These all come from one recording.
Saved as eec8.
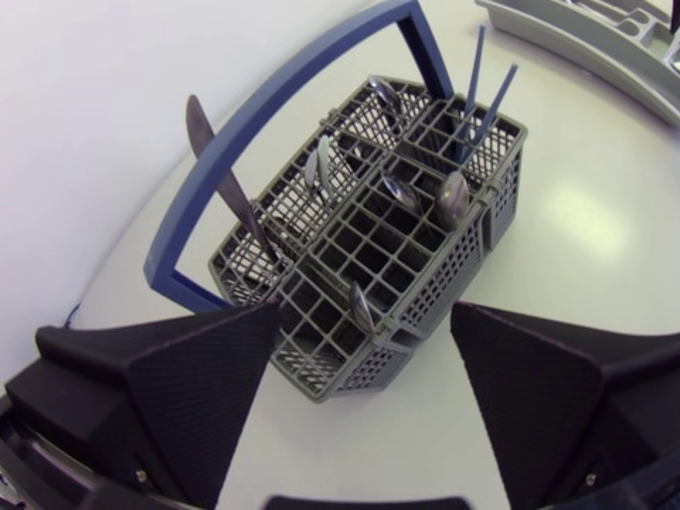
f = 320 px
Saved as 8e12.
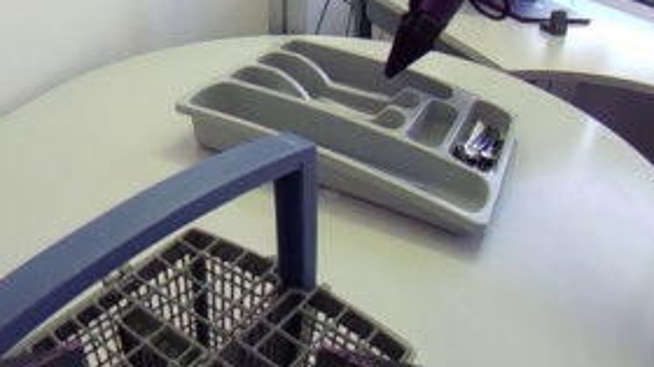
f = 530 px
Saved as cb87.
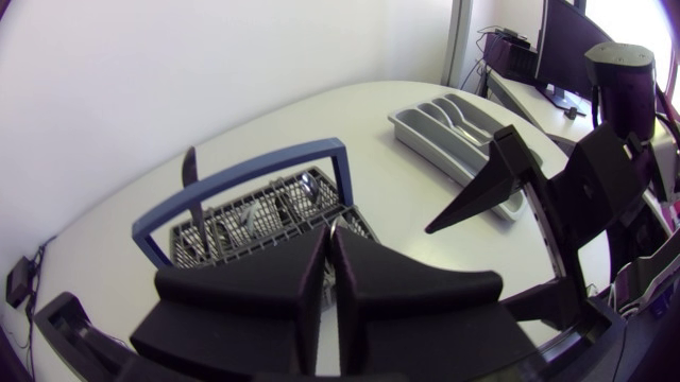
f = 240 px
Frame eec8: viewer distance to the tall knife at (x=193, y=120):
5.8 inches.
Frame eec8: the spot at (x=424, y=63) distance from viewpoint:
6.9 inches.
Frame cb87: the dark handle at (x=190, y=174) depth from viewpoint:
7.7 inches.
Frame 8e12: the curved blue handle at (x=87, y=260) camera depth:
5.4 inches.
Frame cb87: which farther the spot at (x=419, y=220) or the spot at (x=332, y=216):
The spot at (x=419, y=220).
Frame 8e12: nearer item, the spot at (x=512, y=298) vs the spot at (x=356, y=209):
The spot at (x=512, y=298).
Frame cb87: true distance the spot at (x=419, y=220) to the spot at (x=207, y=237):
13.0 inches.
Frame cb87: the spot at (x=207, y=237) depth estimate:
9.5 inches.
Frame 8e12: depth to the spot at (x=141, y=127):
25.3 inches.
